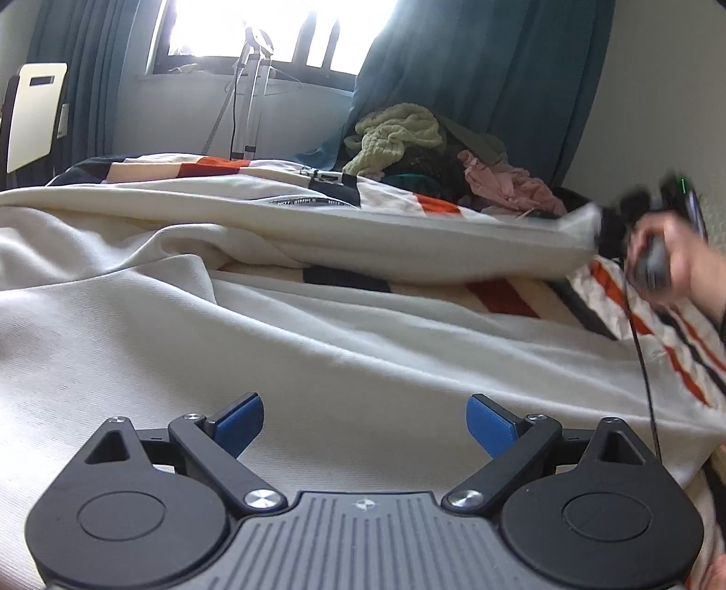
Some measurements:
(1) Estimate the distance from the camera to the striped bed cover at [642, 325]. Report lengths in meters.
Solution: approximately 0.54 m
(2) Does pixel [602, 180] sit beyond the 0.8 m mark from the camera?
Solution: yes
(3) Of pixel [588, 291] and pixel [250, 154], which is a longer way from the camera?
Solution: pixel [250, 154]
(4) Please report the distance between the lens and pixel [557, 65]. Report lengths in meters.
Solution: approximately 1.53 m
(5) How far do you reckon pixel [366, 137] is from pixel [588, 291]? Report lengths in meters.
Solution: approximately 1.10 m
